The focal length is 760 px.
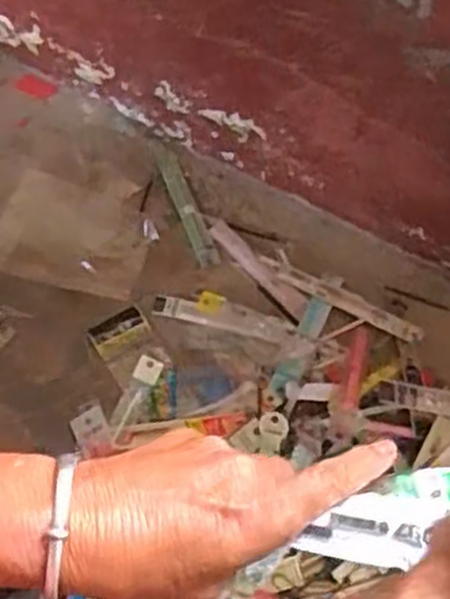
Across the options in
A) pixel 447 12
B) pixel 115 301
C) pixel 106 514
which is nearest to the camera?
pixel 106 514

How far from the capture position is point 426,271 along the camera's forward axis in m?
0.945

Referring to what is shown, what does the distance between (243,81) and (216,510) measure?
2.178ft

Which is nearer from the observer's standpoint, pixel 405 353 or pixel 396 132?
pixel 396 132

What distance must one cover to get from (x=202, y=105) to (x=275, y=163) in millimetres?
116

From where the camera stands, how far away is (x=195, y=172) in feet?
3.309

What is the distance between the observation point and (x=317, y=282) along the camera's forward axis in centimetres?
91.5

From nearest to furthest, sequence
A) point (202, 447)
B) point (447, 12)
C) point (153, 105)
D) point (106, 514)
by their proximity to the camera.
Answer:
1. point (106, 514)
2. point (202, 447)
3. point (447, 12)
4. point (153, 105)

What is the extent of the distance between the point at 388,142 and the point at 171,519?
62.0 centimetres

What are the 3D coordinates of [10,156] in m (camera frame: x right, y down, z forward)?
(-0.280, -0.187, 0.971)

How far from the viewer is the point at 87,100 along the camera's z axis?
1.029 m

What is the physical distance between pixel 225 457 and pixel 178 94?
27.75 inches

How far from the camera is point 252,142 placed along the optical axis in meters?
0.944

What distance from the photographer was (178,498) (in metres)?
0.300

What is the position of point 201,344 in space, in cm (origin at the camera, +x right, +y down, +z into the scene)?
(-2.7, 4.9, 85.0)

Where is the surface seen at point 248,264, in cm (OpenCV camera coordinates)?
(2.8, -4.4, 93.4)

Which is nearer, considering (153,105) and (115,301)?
(115,301)

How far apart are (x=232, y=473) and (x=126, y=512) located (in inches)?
1.76

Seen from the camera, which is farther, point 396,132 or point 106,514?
point 396,132

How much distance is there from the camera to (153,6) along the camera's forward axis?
0.845m

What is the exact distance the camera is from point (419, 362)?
0.897m

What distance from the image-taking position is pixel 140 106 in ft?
3.244

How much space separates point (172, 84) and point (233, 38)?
12.7cm
